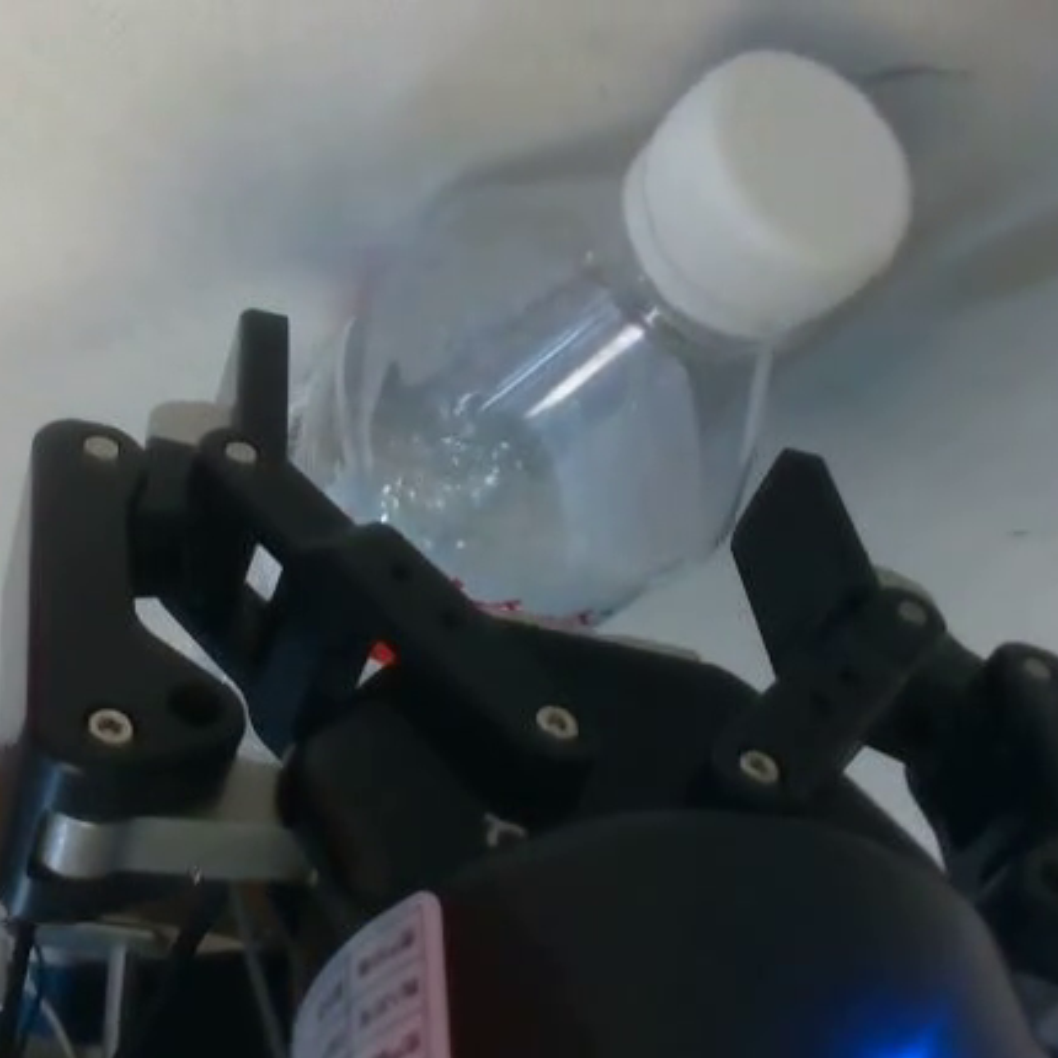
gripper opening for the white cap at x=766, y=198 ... 33 mm
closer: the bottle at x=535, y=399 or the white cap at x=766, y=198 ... the white cap
